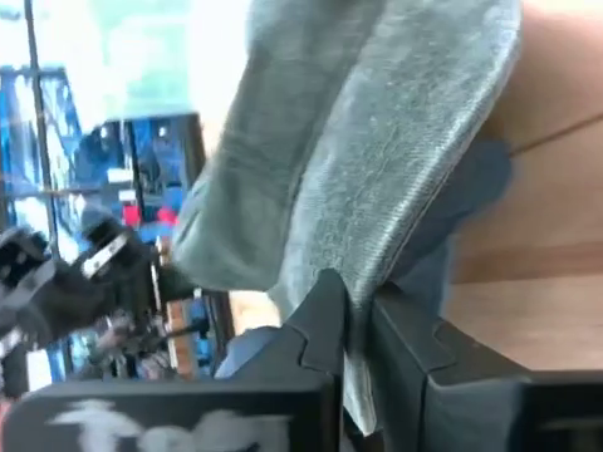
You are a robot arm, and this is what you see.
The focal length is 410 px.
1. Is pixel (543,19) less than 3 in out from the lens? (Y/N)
N
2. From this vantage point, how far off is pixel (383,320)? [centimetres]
8.1 cm
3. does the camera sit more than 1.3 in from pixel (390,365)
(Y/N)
Y
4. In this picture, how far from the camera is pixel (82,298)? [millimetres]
390 mm
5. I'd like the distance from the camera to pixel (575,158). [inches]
4.9 in
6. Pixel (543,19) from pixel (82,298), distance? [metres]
0.409 m
